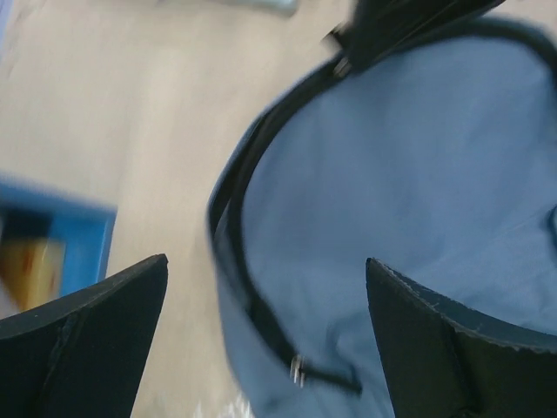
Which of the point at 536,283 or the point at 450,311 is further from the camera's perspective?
the point at 536,283

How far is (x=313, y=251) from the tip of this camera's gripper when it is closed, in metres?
0.139

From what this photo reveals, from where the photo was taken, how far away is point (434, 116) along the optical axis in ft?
0.895

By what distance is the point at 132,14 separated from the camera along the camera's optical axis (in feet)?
1.210

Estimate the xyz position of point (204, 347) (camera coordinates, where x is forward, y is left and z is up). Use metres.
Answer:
(0.308, 0.073, -0.124)

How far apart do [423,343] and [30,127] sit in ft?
1.403

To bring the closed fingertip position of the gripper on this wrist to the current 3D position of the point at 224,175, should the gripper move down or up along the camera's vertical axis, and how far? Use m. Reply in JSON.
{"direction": "up", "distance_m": 0.049}

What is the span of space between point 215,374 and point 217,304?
2.44 inches

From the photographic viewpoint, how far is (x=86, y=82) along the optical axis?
361mm

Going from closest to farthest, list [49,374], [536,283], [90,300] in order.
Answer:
1. [49,374]
2. [90,300]
3. [536,283]

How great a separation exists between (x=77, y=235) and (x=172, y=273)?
0.098 meters

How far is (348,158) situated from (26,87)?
0.357 metres

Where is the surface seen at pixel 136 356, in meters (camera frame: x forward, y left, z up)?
(0.117, 0.052, -0.051)

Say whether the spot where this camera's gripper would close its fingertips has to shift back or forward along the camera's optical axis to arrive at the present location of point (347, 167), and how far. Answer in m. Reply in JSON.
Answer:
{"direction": "forward", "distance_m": 0.133}

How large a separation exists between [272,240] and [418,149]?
142mm

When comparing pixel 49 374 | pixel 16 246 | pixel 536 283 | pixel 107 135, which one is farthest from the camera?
pixel 107 135

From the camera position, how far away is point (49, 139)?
354 mm

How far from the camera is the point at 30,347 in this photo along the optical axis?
0.222 ft

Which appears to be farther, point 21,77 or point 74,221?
point 21,77

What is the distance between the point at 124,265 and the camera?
326mm

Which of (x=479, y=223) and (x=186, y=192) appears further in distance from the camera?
(x=186, y=192)

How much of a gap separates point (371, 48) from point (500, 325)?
0.152 m

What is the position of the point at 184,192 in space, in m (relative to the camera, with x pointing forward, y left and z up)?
(0.332, 0.097, 0.019)

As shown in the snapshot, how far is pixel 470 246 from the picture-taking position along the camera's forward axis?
0.278 m

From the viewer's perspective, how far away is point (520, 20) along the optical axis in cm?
33.2

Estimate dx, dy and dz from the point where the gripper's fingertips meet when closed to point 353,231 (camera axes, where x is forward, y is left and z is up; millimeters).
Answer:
(134, -66, 8)

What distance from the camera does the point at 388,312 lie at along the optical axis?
4.61 inches
